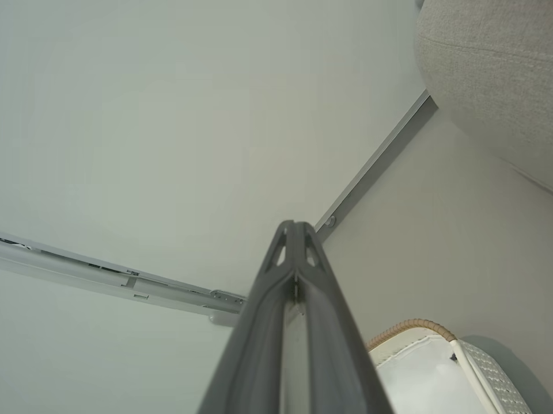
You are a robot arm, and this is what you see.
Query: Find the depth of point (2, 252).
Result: 0.678 m
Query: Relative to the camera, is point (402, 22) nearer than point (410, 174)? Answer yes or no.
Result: Yes
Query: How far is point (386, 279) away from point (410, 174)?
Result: 0.263 m
